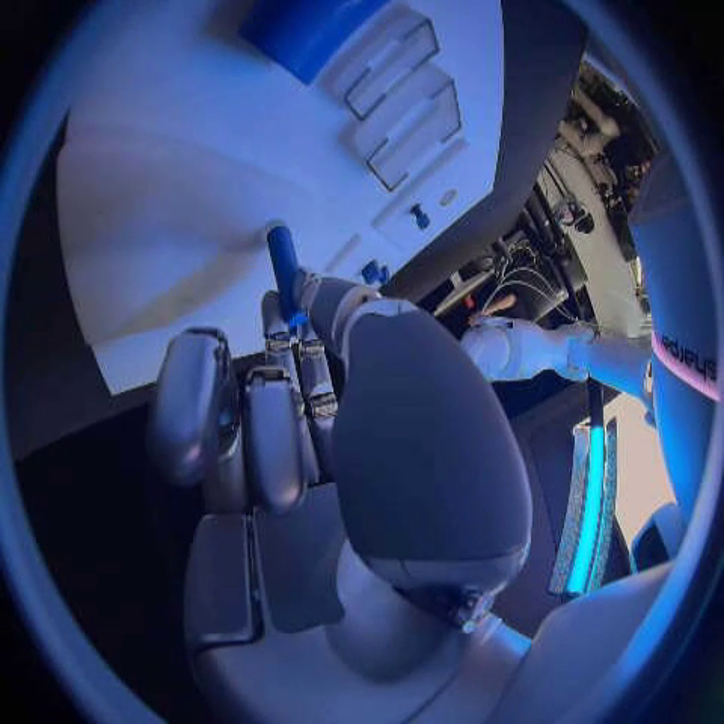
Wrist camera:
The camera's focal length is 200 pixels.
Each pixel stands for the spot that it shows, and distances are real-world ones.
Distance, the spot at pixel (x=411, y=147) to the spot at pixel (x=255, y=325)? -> 211 mm
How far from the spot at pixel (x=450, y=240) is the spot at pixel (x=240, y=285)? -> 376 mm
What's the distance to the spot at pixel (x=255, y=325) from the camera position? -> 220 mm
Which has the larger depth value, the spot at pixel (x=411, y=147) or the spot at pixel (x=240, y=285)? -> The spot at pixel (x=240, y=285)
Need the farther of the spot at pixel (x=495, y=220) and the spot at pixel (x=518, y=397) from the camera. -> The spot at pixel (x=518, y=397)
